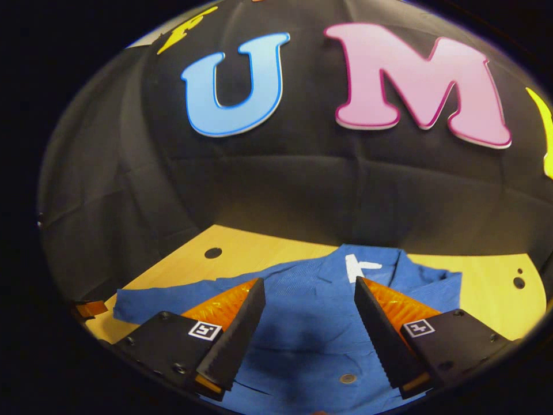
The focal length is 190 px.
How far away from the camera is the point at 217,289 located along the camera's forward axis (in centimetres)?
34.4

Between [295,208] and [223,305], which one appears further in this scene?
[295,208]

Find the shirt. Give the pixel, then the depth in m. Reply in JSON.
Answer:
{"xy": [306, 329], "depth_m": 0.228}

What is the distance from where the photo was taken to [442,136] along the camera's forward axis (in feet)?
0.649

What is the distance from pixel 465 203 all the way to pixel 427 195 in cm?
10.1

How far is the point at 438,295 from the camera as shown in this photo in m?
0.202

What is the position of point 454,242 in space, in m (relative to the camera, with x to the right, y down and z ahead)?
(0.412, 0.095, 0.276)

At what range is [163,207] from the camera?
60.1 centimetres

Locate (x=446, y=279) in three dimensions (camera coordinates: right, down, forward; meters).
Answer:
(0.336, 0.169, 0.226)

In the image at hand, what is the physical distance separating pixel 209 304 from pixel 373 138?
1.124ft

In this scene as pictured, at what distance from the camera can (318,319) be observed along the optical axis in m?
0.242

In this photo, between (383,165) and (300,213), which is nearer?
(383,165)

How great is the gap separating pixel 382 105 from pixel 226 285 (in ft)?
1.609

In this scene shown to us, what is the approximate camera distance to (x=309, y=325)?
23.3 centimetres

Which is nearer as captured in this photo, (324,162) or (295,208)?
(324,162)

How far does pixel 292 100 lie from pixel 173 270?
21.90 inches

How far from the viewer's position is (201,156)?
0.465 metres

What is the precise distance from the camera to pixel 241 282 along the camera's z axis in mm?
359
